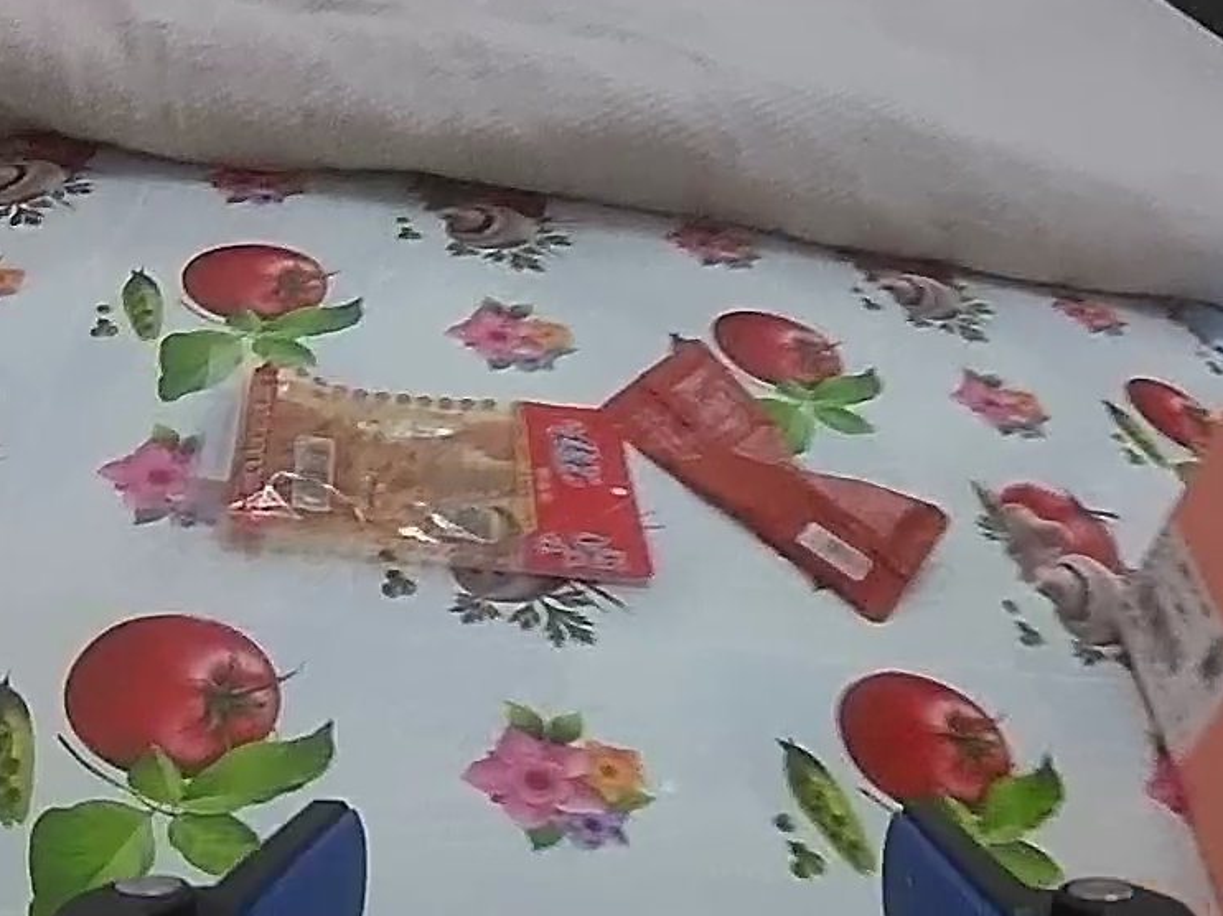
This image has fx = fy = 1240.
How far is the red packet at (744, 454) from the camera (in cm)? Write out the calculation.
Real size ≈ 14.7 cm
Endpoints: (637, 378), (917, 576)
Size in the image = sqrt((917 - 637)^2 + (576 - 378)^2) = 343 px
Distance from the camera = focal length * real size / size in the image = 1240 * 14.7 / 343 = 53.1 cm
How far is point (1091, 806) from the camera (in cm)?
42.2
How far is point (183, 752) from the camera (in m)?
0.346
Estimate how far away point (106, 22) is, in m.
0.572
